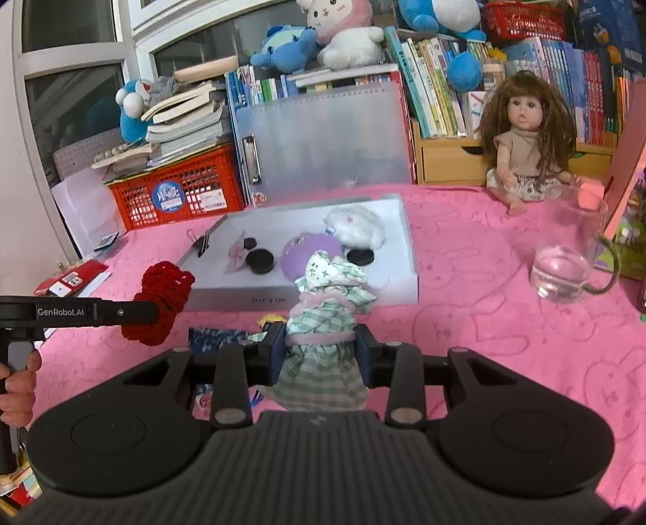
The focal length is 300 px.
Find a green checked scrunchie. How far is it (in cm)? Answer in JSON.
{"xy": [329, 307], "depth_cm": 13.8}
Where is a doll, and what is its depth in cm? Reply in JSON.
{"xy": [525, 141], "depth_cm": 39.5}
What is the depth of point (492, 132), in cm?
43.5
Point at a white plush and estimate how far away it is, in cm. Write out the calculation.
Pixel: (357, 226)
Endpoints: (333, 207), (380, 247)
Span in the image = √((380 − 333)² + (247 − 207)²) = 62 px
Physical span ≈ 7.9 cm
Distance = focal length × physical span ÷ span in the image = 300 × 7.9 ÷ 62 = 38.2 cm
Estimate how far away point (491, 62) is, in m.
0.427
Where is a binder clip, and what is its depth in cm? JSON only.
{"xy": [202, 242], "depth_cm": 42.1}
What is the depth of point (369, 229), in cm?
35.4
